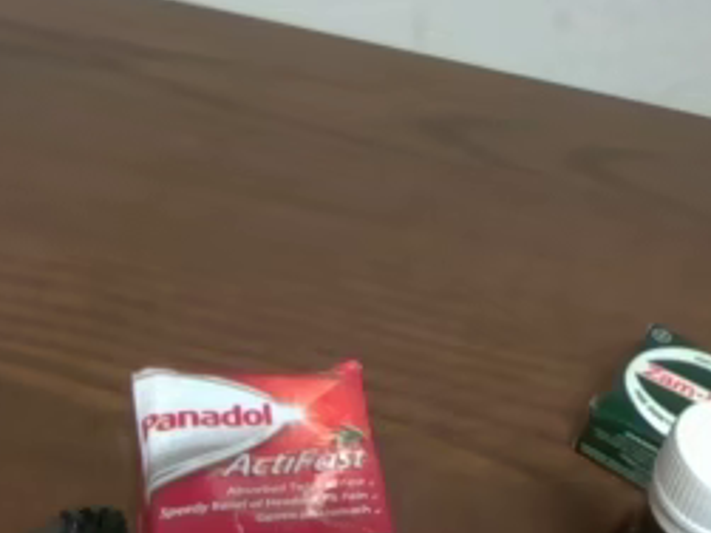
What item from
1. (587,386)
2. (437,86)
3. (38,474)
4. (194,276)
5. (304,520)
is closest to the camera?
(304,520)

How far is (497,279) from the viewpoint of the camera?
41.7 centimetres

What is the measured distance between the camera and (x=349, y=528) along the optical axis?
0.258 m

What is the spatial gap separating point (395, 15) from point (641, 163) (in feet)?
0.618

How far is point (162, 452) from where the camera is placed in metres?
0.272

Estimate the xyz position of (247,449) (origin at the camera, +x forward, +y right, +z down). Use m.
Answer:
(0.277, -0.029, 0.052)

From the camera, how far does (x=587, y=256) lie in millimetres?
439

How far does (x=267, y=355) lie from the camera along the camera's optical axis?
0.362 metres

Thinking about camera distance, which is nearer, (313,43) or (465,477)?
(465,477)

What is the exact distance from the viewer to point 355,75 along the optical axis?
568mm

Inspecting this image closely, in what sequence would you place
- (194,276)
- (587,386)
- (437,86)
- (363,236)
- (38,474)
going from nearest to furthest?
(38,474) < (587,386) < (194,276) < (363,236) < (437,86)

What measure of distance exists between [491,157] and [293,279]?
0.158 m

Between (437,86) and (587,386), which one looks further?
(437,86)

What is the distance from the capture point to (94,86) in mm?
518

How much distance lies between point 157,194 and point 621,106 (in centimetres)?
30.3

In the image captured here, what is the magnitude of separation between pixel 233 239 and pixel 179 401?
0.142m

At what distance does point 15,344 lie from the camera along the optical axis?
357 mm

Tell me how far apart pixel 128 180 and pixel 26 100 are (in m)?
0.086

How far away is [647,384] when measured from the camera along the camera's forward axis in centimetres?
33.0

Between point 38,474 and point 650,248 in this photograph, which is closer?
point 38,474

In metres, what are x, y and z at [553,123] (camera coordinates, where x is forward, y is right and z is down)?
(0.548, 0.121, -0.087)

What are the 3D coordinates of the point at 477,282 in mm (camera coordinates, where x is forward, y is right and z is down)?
(413, 55, 7)

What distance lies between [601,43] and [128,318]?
0.354 metres
